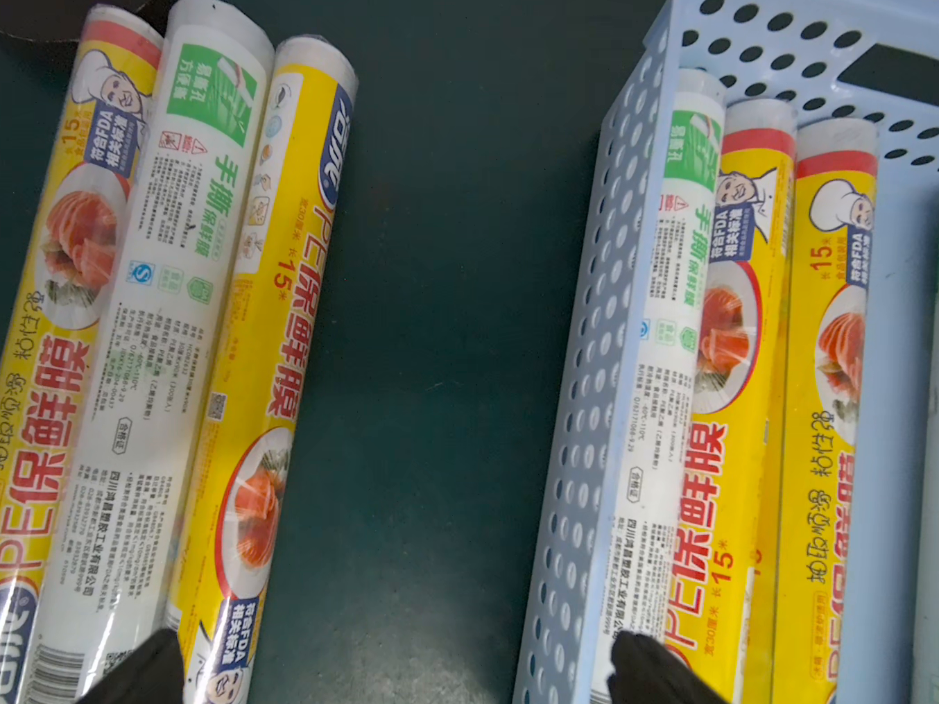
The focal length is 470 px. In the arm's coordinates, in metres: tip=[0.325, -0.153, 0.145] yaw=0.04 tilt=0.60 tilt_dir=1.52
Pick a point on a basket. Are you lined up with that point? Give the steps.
Basket: at (793, 47)
Where the gripper would land if lowered vertically: (388, 545)
Offset right in the image ≈ 0.161 m
Offset up in the image ≈ 0.194 m
Image right, in the arm's axes = (cos(yaw), sin(yaw)) = (cos(0.04), sin(0.04)) = (0.999, 0.040)
Image up, in the arm's axes = (-sin(yaw), cos(yaw)) = (-0.040, 0.999)
Move = offset right × image right + offset up × image up = 0.161 × (0.999, 0.040) + 0.194 × (-0.040, 0.999) = (0.153, 0.200) m
Goal = tip + move = (0.325, -0.153) + (0.153, 0.200) = (0.478, 0.047) m
Distance to move = √(0.153² + 0.200²) = 0.252 m
Lined up (within 0.02 m)? 0.252 ≥ 0.02, so no
